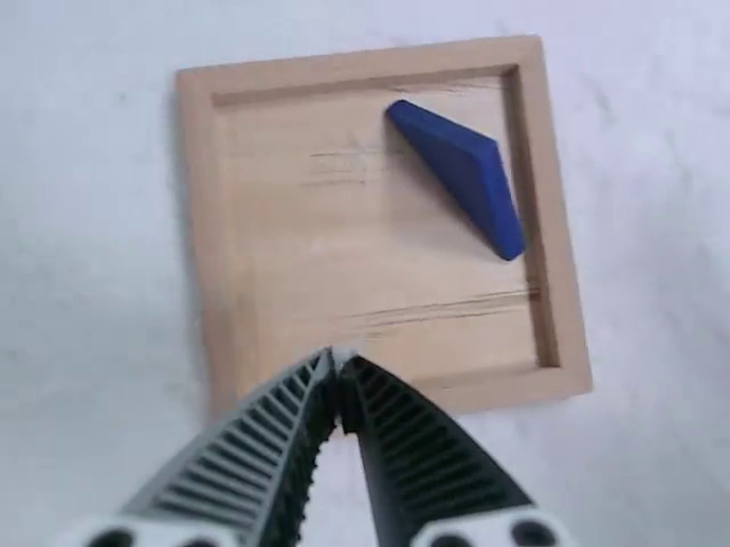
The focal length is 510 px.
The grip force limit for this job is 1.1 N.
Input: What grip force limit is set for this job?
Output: 1.1 N
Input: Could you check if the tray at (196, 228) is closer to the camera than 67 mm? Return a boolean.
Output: false
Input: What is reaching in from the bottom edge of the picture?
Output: a pair of ribbed gripper fingers
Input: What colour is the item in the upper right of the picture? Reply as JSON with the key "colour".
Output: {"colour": "dark blue"}
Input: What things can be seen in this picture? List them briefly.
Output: wooden tray, blue triangular block, black gripper fingers
